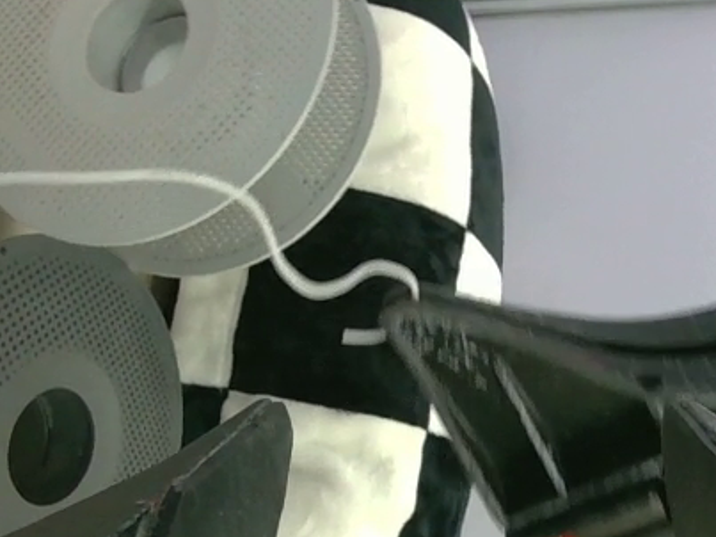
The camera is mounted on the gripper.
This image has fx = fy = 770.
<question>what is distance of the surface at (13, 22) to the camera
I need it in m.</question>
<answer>about 0.41 metres</answer>
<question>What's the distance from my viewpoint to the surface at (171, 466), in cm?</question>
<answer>about 11 centimetres</answer>
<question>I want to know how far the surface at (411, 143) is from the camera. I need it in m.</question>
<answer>about 0.56 metres</answer>
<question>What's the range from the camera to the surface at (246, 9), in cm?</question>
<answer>about 36 centimetres</answer>
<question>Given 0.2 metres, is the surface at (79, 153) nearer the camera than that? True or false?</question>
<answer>false</answer>
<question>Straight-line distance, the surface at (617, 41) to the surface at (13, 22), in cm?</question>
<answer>about 65 centimetres</answer>
